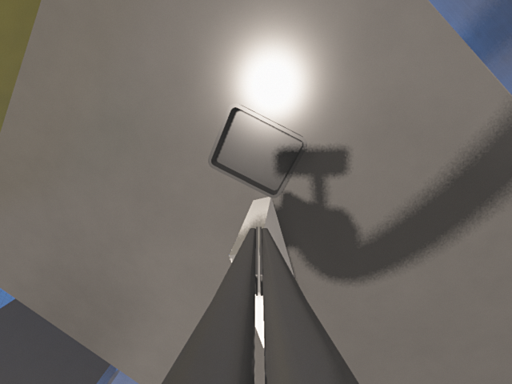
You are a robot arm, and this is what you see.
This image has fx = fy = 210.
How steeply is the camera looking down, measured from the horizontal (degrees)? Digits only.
70

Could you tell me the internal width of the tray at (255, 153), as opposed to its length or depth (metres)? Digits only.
0.067

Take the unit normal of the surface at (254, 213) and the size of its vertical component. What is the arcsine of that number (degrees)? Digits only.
0

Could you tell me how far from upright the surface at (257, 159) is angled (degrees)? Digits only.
90

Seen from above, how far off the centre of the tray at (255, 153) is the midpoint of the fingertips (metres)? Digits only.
0.030

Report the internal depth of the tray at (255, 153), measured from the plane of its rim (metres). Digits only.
0.018

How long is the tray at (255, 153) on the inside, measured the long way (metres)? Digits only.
0.083

